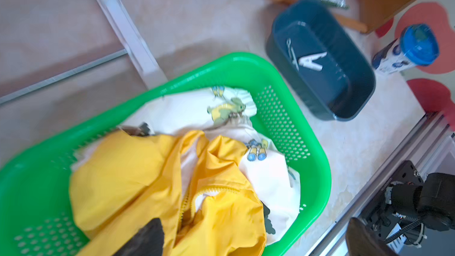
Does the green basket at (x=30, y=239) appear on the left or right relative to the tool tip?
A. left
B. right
A.
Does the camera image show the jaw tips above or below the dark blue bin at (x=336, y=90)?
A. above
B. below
B.
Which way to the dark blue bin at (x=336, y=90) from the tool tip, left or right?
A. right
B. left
A.
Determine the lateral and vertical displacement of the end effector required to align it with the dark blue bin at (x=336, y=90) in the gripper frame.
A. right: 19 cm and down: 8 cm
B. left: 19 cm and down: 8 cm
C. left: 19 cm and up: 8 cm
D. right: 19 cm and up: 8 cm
A.
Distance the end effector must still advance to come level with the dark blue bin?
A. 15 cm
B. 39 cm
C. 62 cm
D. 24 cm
B.
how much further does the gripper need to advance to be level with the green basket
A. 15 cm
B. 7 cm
B.
